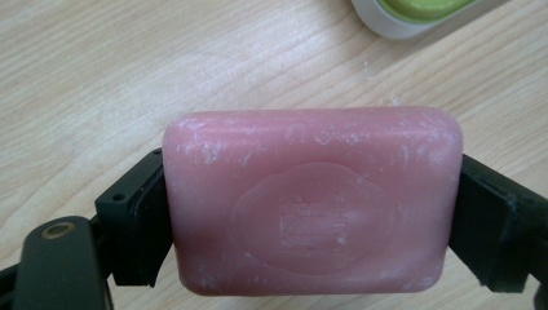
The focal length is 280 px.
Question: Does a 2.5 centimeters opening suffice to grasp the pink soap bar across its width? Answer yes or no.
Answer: no

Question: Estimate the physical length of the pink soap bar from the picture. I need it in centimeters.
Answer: 7.6 centimeters

